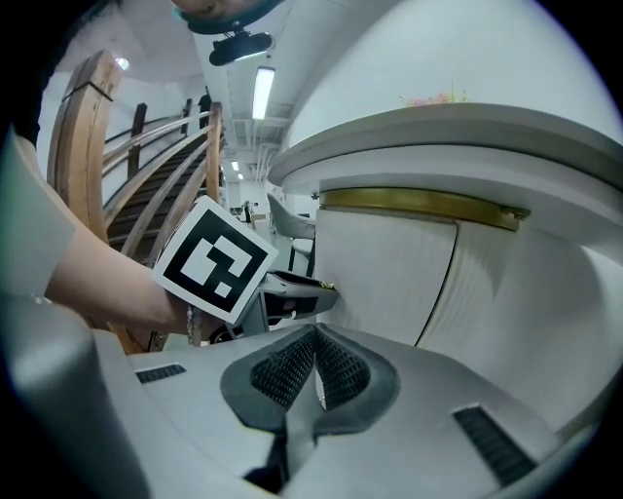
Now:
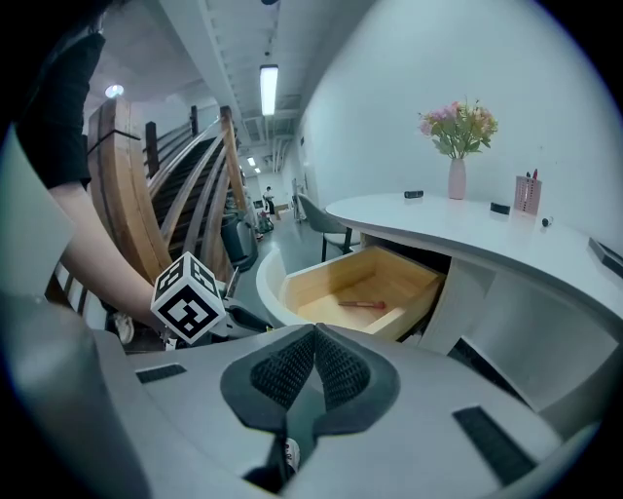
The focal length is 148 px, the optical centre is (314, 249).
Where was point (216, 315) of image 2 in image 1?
moved
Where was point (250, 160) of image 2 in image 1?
[234, 164]
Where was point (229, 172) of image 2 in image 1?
[206, 168]
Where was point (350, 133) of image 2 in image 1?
hidden
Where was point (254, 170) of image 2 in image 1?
[237, 175]
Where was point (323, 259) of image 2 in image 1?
[290, 268]
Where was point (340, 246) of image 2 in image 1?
[306, 254]
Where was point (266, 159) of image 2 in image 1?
[250, 166]
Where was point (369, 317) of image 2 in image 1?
hidden
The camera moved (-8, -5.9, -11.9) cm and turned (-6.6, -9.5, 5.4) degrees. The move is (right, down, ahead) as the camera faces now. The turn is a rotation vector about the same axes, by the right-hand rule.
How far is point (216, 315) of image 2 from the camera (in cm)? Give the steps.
Match in image 1: it moved, so can't triangulate
Estimated depth ≈ 15.1 cm
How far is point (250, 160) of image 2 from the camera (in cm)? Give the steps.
Match in image 1: (234, 164)
Lens distortion: too large to triangulate
Estimated depth ≈ 370.7 cm
